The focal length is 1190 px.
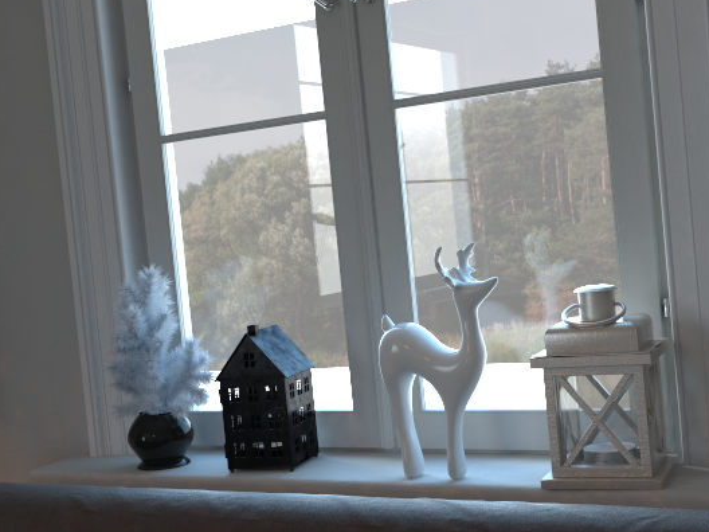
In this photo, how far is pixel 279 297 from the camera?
2465 mm

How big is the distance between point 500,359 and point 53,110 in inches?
45.9

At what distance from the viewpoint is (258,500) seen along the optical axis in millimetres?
1836

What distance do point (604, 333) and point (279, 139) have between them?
2.76 ft

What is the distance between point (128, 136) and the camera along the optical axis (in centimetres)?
263

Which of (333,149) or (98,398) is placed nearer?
(333,149)

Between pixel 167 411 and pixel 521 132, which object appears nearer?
pixel 521 132

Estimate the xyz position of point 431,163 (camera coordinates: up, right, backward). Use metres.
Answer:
(0.20, 0.15, -2.28)

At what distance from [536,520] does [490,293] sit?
710 millimetres

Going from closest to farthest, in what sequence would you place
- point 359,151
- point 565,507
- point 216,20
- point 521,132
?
point 565,507 < point 521,132 < point 359,151 < point 216,20

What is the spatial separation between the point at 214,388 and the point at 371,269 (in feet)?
1.58

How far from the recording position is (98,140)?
2592 millimetres

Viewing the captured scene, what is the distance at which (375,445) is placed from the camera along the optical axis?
7.80ft

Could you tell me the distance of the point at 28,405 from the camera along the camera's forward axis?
277cm

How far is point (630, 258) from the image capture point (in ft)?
6.89

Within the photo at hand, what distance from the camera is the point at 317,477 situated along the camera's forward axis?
220 centimetres

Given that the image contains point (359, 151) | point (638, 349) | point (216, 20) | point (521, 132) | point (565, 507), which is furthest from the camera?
point (216, 20)

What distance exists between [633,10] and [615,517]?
93cm

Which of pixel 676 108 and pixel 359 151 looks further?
pixel 359 151

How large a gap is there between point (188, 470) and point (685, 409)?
0.97 metres

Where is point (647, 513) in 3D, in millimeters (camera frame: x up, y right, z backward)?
(-322, 381, -1557)

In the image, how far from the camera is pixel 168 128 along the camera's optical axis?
2571 millimetres

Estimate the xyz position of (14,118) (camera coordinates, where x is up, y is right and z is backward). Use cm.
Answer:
(34, -79, -273)
